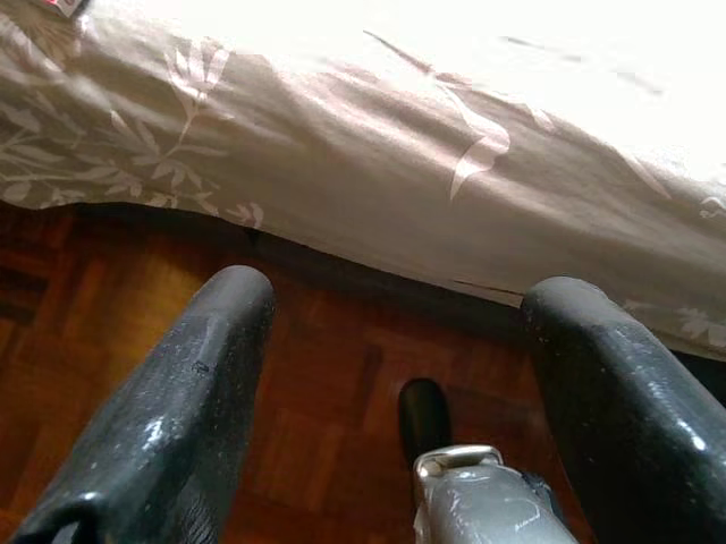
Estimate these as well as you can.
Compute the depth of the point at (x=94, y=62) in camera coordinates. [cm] The point at (x=94, y=62) sits about 29.4cm away.
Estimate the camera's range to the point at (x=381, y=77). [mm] About 283mm.
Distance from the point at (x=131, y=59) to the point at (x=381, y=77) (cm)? That's roughly 16.3cm.
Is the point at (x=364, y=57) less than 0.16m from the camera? No
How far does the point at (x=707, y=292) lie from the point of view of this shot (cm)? I'd say 32.5cm.
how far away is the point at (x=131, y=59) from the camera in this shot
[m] Somewhere near 0.291m.
